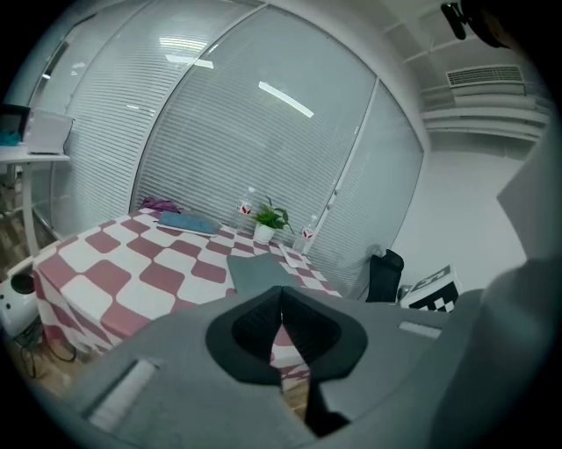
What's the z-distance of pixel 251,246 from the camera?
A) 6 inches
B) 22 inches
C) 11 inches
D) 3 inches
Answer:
B
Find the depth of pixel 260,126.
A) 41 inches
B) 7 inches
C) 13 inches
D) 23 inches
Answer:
D
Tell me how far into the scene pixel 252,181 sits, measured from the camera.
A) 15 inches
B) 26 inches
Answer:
B
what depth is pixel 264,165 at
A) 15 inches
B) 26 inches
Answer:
B
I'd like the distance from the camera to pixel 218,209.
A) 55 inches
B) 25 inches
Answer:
B
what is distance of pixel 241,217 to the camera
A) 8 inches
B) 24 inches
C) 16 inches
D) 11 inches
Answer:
B
